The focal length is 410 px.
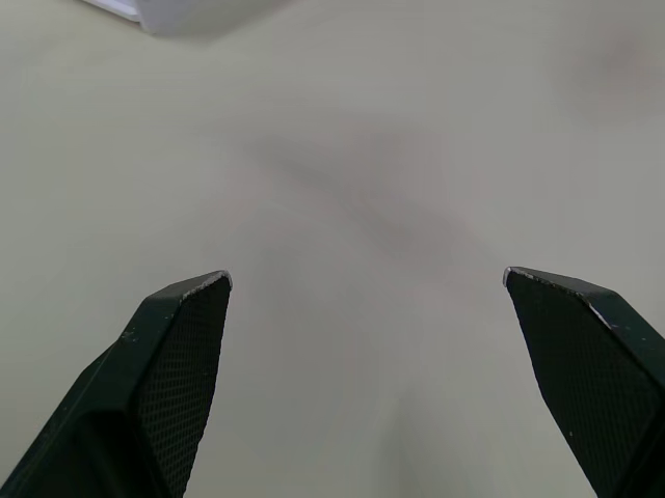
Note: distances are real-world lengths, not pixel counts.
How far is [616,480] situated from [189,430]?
7.2 cm

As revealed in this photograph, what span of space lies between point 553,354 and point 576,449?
1.7 centimetres

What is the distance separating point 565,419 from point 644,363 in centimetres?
2.5

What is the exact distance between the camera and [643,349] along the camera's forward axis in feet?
0.20

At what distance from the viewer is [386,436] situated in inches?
3.95

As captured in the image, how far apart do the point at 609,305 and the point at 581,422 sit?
0.02 metres

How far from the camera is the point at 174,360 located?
0.219 ft

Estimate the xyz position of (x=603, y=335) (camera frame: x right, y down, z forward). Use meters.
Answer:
(0.043, 0.015, 0.066)

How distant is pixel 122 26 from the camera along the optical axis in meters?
0.30

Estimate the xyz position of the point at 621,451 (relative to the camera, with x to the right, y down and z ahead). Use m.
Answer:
(0.044, 0.032, 0.062)

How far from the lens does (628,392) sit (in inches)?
2.39

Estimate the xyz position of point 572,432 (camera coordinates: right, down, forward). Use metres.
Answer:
(0.044, 0.035, 0.075)

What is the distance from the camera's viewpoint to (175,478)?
0.218 ft

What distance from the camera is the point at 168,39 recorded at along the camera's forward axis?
0.29 metres

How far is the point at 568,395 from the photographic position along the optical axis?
76 millimetres

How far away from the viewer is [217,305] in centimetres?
9.0
